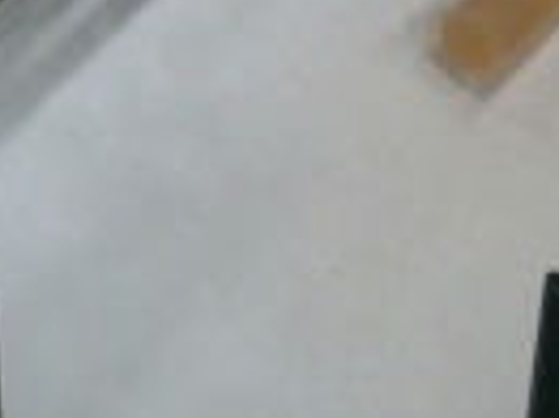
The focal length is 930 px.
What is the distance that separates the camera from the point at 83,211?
20.2cm

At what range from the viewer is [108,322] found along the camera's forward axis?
0.634ft

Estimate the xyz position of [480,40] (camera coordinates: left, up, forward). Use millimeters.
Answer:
(-47, 40, 231)

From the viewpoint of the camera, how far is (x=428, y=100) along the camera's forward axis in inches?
9.17

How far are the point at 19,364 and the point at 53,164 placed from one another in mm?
46

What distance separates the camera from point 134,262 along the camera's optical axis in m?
0.200

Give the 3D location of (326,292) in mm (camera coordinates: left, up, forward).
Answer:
(-10, -19, 207)

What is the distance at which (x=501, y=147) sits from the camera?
23.2 centimetres

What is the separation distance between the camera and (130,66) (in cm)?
21.9

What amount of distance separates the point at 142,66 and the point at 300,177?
0.149ft

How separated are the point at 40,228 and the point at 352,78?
84 millimetres

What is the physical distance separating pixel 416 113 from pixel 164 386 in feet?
0.301

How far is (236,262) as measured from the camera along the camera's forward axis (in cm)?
20.5

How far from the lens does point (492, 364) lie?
0.209 meters

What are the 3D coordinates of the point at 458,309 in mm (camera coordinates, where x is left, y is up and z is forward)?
(-40, -23, 213)

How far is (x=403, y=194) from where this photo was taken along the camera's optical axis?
0.221 m
